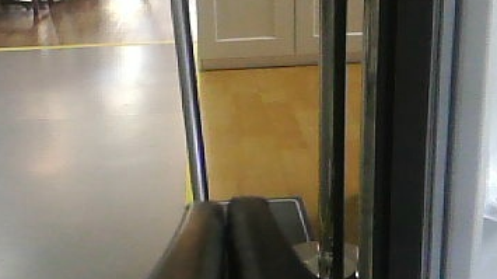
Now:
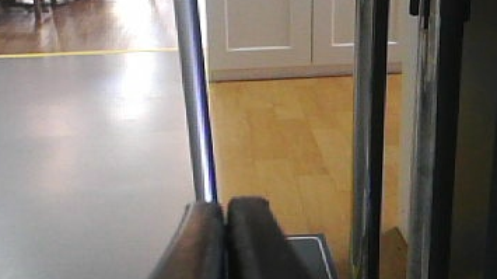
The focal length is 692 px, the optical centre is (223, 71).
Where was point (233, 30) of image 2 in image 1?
[221, 22]
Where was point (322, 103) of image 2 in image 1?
[304, 88]
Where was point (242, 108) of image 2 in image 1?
[230, 93]
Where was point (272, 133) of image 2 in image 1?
[257, 115]
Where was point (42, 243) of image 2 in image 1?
[49, 206]
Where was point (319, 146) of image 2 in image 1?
[300, 125]
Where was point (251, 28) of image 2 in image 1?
[238, 20]
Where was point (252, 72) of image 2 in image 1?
[240, 61]
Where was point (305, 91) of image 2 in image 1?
[289, 78]
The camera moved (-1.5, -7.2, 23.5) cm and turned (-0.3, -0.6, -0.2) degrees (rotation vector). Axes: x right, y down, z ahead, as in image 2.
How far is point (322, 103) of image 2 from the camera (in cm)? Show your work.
Same point in image 1: (304, 88)
Lens distortion: small
Corrected for the turn = (304, 88) rotated by (0.3, 0.6, 0.2) degrees = (311, 85)
Disparity in y = 85 - 103 = -18 px
Pixels from centre = 85 - 71 = 14 px
Depth = (focal length * move down - pixels from centre * move ahead) / disparity = (692 * (-7.2) - 14 * 23.5) / (-18) = (-4982.4 - 329) / (-18) = -5311.4 / (-18) = 295.1 cm
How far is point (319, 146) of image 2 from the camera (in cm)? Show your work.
Same point in image 1: (300, 125)
Lens distortion: small
Corrected for the turn = (300, 125) rotated by (0.3, 0.6, 0.2) degrees = (307, 122)
Disparity in y = 122 - 146 = -24 px
Pixels from centre = 122 - 71 = 51 px
Depth = (focal length * move down - pixels from centre * move ahead) / disparity = (692 * (-7.2) - 51 * 23.5) / (-24) = (-4982.4 - 1198.5) / (-24) = -6180.9 / (-24) = 257.5 cm
